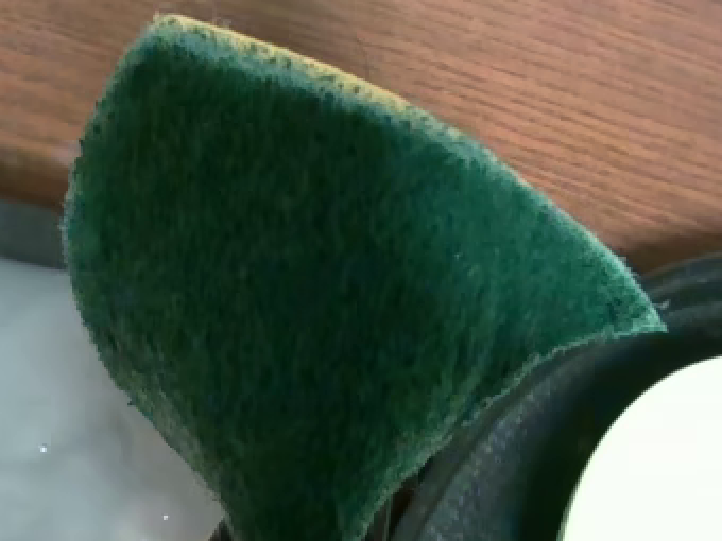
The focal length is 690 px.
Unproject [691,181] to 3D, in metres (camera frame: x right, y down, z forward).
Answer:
(0.127, -0.034, 0.283)

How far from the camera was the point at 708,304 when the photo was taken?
0.263m

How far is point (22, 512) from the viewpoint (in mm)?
187

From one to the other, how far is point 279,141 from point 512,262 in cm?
2.9

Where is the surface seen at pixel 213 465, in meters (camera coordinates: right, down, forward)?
(-0.017, 0.022, 0.075)

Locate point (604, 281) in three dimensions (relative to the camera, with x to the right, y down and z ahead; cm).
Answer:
(2.7, 0.1, 8.1)

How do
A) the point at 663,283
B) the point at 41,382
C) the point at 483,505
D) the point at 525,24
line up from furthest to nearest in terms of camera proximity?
the point at 525,24
the point at 663,283
the point at 483,505
the point at 41,382

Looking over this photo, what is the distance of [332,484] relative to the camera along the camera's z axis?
74 mm

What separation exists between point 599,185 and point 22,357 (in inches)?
8.35

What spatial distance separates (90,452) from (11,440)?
0.075 feet

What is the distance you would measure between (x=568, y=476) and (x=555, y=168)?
0.111 metres

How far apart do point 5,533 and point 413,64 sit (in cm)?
20.7

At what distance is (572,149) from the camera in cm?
27.1

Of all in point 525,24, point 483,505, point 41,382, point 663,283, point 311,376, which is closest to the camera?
point 311,376

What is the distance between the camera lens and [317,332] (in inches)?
2.88

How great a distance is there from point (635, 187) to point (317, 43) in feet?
0.434

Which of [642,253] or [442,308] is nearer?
[442,308]

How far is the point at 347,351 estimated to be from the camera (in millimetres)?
74

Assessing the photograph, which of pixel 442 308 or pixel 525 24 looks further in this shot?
pixel 525 24

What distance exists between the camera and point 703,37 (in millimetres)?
301

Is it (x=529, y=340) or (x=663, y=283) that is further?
(x=663, y=283)

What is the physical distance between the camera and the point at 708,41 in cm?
30.1

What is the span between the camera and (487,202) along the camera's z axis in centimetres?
7.8
